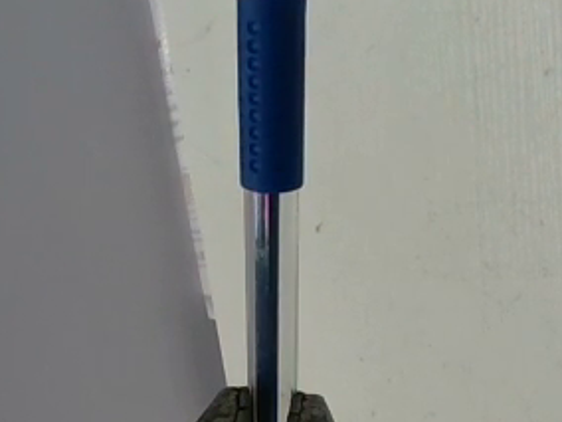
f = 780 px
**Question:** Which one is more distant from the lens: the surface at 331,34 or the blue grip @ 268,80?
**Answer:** The surface at 331,34.

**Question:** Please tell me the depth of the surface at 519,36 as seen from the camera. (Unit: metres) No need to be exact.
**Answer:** 0.35 m.

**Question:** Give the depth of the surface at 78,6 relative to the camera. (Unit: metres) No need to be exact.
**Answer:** 0.64 m.

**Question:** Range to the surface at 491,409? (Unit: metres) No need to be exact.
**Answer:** 0.40 m.

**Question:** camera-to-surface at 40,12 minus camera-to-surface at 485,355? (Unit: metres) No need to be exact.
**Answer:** 0.22 m.

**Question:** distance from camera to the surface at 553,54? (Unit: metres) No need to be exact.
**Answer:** 0.34 m.

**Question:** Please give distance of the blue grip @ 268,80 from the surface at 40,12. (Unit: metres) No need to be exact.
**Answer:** 0.55 m.

